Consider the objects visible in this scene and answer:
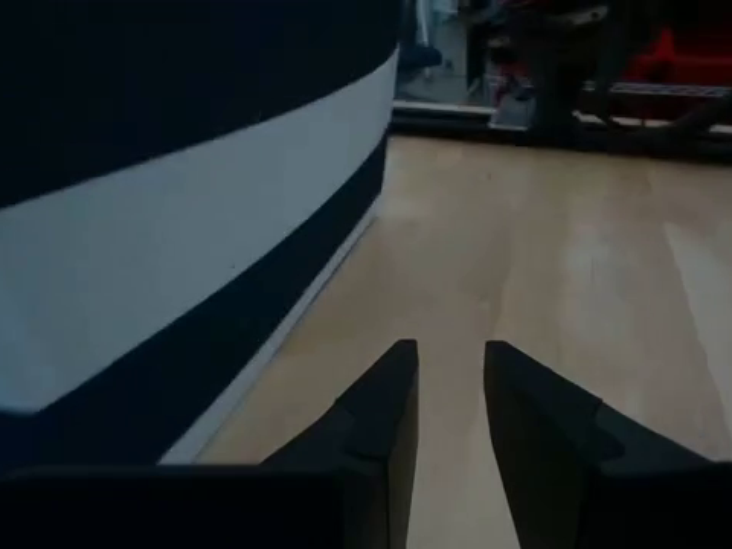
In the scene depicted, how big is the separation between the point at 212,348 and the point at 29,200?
11.7 cm

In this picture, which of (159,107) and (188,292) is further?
(188,292)

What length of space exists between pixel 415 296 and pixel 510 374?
271mm

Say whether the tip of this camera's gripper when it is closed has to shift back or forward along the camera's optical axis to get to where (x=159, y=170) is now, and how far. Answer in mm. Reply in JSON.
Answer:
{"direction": "forward", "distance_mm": 53}

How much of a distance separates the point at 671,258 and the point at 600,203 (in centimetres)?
10.8

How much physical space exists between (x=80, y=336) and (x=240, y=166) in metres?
0.086

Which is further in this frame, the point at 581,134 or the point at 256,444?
the point at 581,134

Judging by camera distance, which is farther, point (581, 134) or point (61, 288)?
point (581, 134)

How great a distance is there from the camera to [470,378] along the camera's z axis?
28.2cm

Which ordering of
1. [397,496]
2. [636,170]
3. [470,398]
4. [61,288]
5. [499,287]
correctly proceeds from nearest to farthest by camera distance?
1. [397,496]
2. [61,288]
3. [470,398]
4. [499,287]
5. [636,170]

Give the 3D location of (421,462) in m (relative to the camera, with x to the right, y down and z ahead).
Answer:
(0.027, 0.091, 0.237)

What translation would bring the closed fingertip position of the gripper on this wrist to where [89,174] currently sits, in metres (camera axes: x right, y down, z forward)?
(-0.094, -0.047, 0.032)

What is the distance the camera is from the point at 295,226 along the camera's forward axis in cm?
27.9

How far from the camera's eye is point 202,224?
19.2 centimetres

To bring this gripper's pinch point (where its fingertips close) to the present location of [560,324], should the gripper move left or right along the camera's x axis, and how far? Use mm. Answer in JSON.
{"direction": "right", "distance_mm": 109}

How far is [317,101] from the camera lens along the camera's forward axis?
10.13 inches

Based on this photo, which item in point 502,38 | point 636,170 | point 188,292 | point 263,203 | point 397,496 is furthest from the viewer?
point 636,170

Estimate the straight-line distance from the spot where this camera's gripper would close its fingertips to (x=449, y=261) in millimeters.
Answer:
292

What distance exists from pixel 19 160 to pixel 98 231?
0.098 ft

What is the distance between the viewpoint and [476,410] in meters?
0.261

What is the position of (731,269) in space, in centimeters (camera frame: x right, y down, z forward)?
(28.5, -0.4, 35.9)

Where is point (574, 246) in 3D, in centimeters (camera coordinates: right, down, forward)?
(17.5, -2.4, 40.1)

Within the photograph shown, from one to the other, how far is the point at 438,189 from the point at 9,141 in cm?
42.9

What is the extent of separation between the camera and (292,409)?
0.273 m

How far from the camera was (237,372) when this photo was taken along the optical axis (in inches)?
10.51

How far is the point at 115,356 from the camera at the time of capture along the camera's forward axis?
0.175 meters

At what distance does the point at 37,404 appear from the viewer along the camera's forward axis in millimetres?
153
